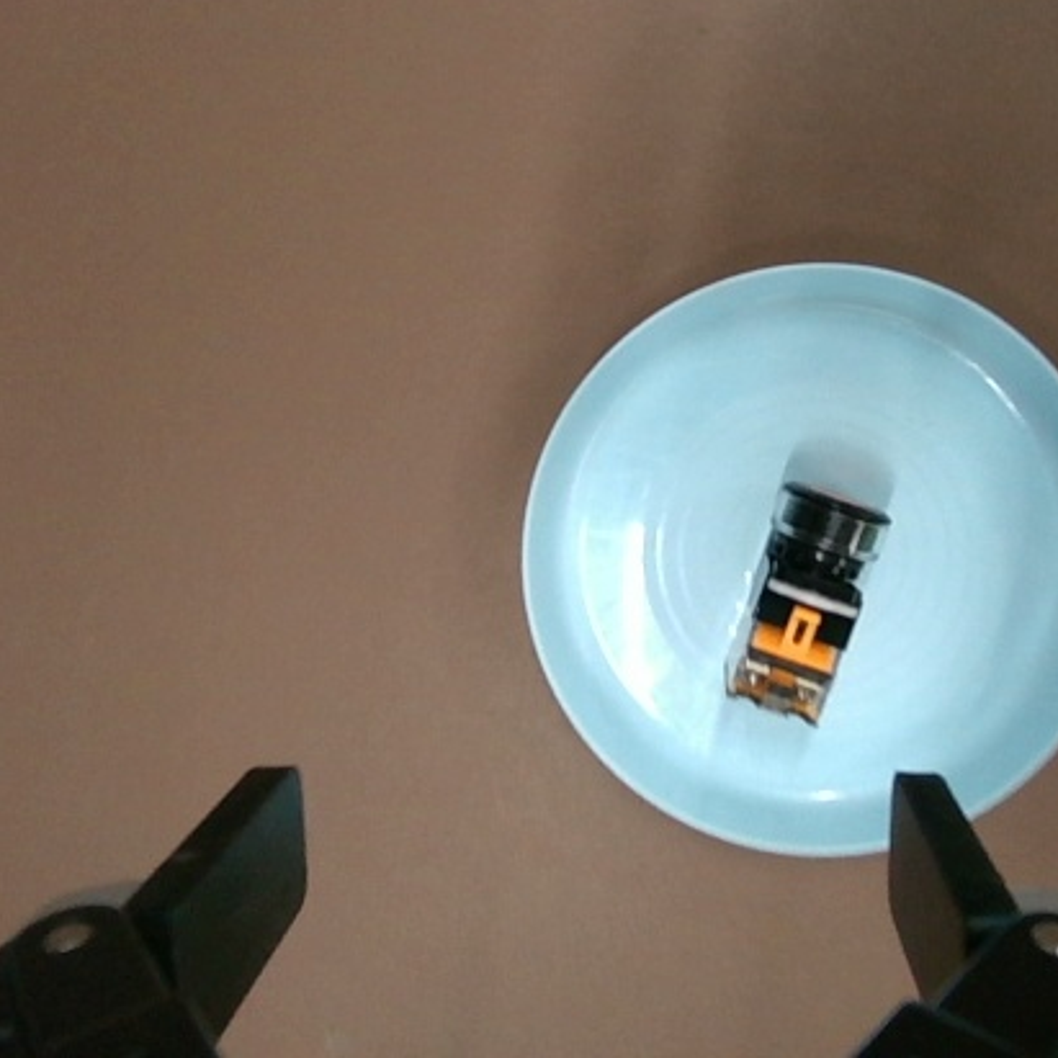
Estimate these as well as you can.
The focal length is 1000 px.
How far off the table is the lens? 12.8 inches.
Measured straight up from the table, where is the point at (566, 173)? 0.0 inches.
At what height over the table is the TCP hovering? 6.6 inches.
